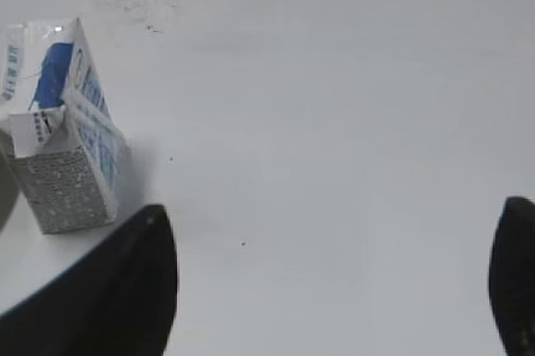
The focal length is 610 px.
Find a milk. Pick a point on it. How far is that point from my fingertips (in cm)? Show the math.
Where the fingertips would meet: pixel (338, 251), depth ≈ 12.1 cm
Milk: pixel (53, 136), depth ≈ 29.0 cm
Ahead = object depth - fingertip depth = 29.0 - 12.1 = 16.9 cm
Right of the fingertips ≈ -13.7 cm
Down from the fingertips ≈ -2.0 cm
Total distance = √(ahead² + right² + down²) = √(16.9² + (-13.7)² + (-2.0)²) = 21.8 cm
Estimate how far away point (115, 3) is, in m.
0.476
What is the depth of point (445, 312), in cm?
34.1
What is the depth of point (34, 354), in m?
0.071
